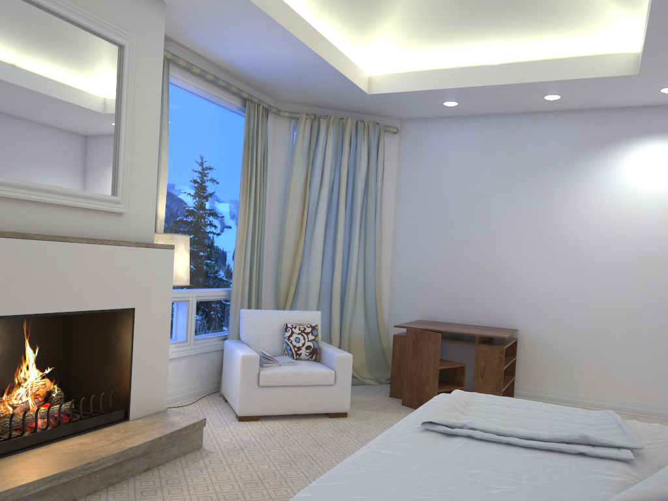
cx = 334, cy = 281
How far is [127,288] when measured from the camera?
3.04 metres

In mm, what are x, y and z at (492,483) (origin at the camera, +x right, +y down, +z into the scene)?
(423, 537, 1538)

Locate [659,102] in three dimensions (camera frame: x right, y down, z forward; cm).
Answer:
(257, -141, 456)

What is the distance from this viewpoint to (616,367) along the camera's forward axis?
4.77 meters

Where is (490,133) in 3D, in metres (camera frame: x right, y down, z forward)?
(1.41, -1.33, 5.20)

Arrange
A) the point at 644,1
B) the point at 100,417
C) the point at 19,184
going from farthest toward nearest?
the point at 644,1, the point at 100,417, the point at 19,184

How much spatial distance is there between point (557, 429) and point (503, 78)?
3.14 meters

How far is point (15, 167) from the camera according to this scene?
251cm

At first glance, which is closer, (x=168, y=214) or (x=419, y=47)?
(x=168, y=214)

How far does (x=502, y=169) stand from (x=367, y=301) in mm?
1697

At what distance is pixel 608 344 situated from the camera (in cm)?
480

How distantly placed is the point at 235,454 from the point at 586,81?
350 cm

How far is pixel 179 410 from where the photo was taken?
4006 millimetres

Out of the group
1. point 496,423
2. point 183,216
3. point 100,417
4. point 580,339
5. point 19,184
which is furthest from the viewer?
point 580,339

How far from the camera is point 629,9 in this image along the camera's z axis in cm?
376

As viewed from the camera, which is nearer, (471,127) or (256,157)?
(256,157)

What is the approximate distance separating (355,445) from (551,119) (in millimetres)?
3324

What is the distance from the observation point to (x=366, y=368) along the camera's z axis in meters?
5.40

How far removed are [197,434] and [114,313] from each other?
0.81m

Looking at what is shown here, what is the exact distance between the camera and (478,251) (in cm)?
524

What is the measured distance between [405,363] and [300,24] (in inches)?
101

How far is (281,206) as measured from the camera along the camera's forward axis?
523 centimetres

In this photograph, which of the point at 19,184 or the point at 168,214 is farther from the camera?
the point at 168,214
